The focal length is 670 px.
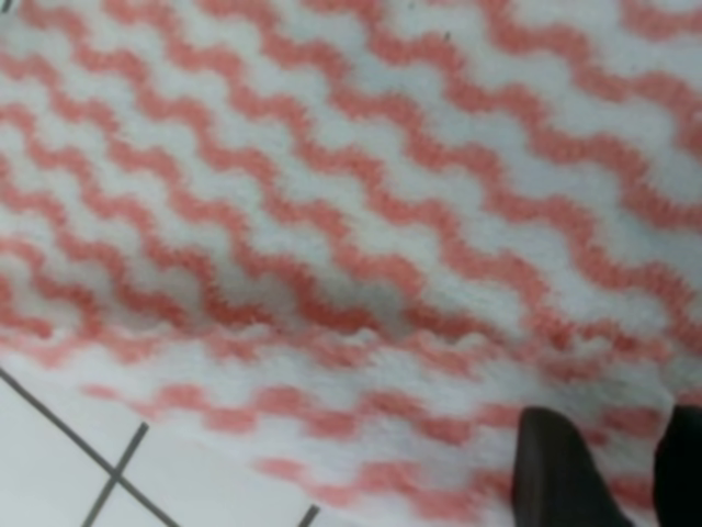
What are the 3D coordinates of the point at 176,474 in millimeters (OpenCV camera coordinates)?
(-43, 50, 176)

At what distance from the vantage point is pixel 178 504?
6.93 inches

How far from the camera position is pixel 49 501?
0.191 m

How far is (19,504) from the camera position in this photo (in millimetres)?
195

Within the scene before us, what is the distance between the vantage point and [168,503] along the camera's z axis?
0.177 meters

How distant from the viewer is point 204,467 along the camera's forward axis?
6.79 inches

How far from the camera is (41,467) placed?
7.55 inches

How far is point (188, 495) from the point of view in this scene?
0.575ft

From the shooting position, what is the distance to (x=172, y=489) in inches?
6.94

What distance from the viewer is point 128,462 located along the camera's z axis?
0.180 metres
